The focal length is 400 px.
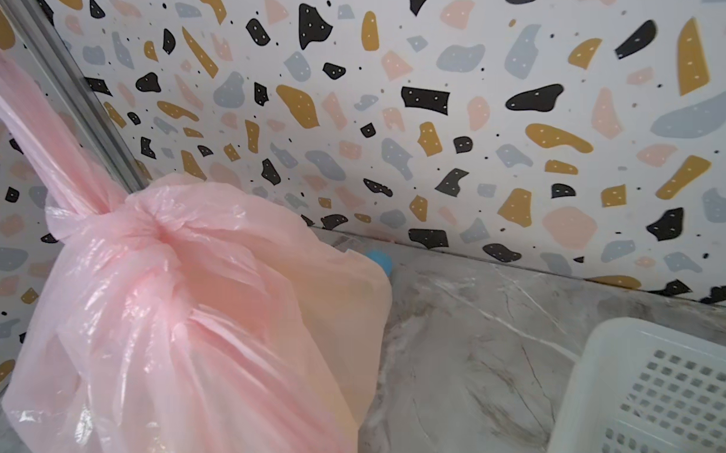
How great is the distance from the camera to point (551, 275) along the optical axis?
0.507 metres

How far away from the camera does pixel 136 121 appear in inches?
24.45

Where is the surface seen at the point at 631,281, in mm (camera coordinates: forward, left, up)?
(495, -327, -65)

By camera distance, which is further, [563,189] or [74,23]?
[74,23]

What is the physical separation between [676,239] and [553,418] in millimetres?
229

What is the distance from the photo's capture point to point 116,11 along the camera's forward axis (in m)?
0.502

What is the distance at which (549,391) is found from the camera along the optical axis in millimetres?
406

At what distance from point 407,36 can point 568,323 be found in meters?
0.341

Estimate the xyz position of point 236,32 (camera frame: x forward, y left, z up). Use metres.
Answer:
(0.470, 0.146, 0.203)

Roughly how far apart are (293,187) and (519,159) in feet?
1.028

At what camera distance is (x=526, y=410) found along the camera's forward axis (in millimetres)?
394

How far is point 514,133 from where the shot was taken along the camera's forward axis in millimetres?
437

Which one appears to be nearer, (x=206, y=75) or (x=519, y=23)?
(x=519, y=23)

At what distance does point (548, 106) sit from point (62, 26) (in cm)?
61.7

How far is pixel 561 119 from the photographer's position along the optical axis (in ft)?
1.357

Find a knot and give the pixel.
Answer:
[151, 228]

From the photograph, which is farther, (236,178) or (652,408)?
(236,178)

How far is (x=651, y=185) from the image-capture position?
42.0 centimetres
